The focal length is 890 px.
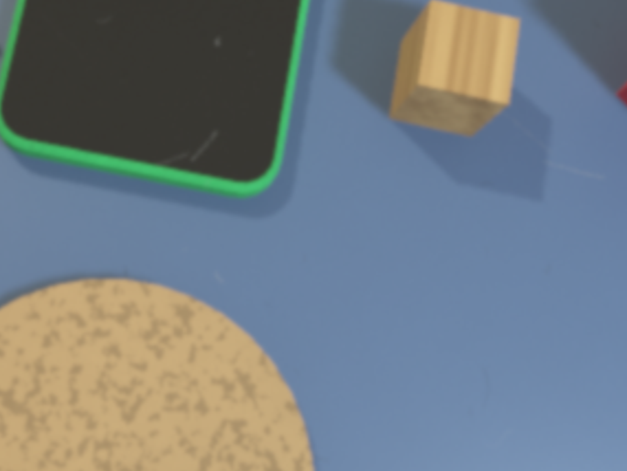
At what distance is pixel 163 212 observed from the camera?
0.759ft

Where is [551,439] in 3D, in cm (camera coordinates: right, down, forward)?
(6.1, 5.3, 24.0)

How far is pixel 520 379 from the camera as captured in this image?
24.2 cm

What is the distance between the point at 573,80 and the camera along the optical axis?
267mm

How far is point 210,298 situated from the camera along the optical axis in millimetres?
229

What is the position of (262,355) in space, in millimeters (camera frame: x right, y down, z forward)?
(-13, 30, 224)

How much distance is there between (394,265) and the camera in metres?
0.242

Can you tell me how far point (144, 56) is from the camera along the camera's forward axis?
0.760 feet

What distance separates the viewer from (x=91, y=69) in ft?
0.747

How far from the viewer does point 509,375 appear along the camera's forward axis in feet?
0.792

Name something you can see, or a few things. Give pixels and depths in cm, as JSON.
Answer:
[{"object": "cube", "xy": [454, 69], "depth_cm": 23.2}, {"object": "phone", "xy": [161, 34], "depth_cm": 23.4}]
